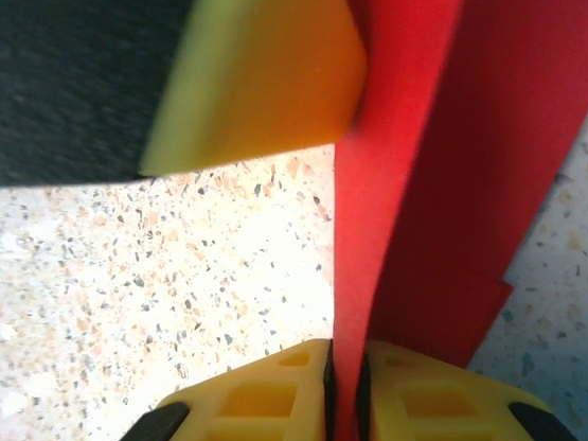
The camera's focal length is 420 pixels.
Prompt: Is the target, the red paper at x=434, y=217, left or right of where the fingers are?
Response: right

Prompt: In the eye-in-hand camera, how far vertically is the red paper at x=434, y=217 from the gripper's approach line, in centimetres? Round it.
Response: 3 centimeters up

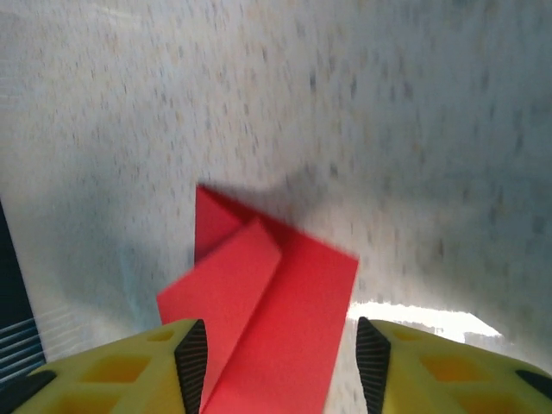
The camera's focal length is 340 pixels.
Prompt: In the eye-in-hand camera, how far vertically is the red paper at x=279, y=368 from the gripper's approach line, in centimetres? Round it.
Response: 7 centimeters down

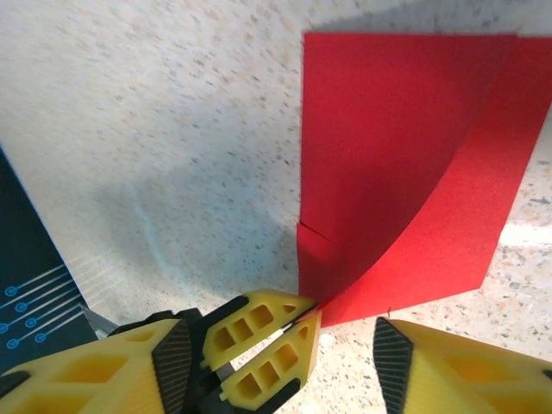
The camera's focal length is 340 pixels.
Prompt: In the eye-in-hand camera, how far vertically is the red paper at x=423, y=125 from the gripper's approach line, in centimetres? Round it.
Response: 4 centimeters up

